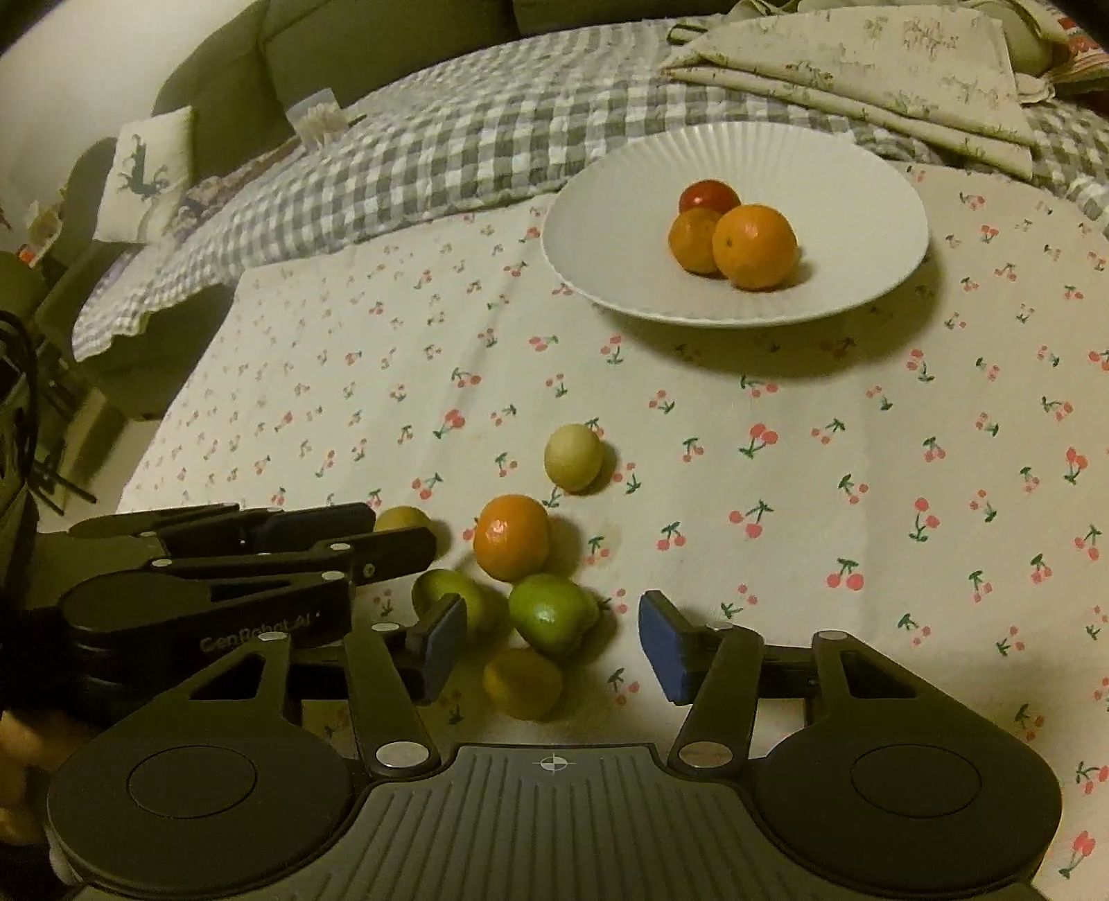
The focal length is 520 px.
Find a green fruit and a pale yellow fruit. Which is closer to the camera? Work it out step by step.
Green fruit: pixel (552, 611), depth: about 16.7 cm
Pale yellow fruit: pixel (575, 452), depth: about 20.8 cm
Compare the depths: 16.7 < 20.8
Closer: green fruit
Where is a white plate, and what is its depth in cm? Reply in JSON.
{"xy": [857, 217], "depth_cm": 22.1}
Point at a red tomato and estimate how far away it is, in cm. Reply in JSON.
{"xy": [710, 192], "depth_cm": 24.8}
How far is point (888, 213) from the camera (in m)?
0.204
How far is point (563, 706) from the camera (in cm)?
17.1
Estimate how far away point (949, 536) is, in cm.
15.1
